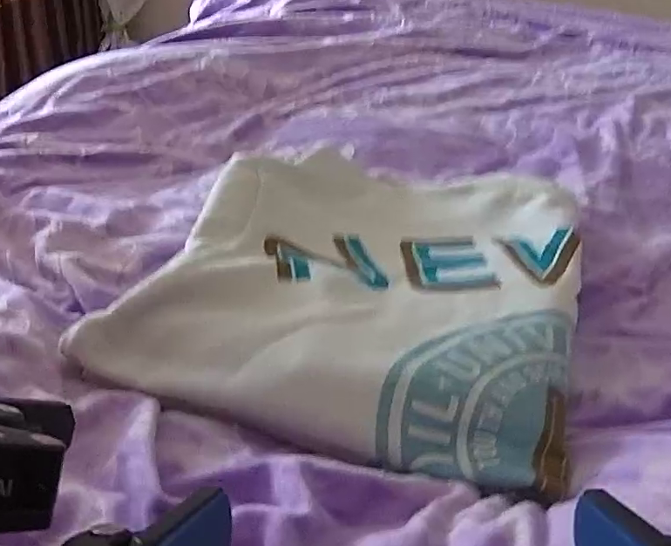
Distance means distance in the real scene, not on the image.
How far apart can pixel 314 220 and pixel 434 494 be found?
0.834 feet

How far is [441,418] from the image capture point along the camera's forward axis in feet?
0.947

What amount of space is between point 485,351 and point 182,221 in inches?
9.82

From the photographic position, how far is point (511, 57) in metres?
0.937

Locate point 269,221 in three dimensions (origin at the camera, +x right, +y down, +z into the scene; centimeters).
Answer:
(-4.5, -3.6, 44.5)

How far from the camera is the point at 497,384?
303 mm

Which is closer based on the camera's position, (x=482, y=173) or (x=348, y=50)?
(x=482, y=173)

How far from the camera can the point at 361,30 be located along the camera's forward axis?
0.939 m

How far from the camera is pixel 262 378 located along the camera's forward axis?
30.0 centimetres

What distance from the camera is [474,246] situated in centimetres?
44.3

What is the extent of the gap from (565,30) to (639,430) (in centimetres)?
100.4

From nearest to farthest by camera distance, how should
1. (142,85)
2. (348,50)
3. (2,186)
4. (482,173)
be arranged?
(2,186), (482,173), (142,85), (348,50)

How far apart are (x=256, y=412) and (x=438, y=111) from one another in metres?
0.497

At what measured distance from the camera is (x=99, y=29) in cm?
204.3

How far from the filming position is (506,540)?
0.683 feet

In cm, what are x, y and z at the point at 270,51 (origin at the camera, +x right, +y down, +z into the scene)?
(-8.5, -27.8, 78.6)

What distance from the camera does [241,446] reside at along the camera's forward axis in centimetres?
28.2

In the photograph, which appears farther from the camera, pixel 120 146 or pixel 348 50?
pixel 348 50

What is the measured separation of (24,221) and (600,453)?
0.411 meters

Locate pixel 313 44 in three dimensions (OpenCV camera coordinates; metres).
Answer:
(-0.033, -0.297, 0.817)

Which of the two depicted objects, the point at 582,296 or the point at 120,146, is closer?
the point at 582,296

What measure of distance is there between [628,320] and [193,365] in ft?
0.903

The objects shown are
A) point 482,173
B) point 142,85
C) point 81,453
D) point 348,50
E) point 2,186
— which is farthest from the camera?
point 348,50
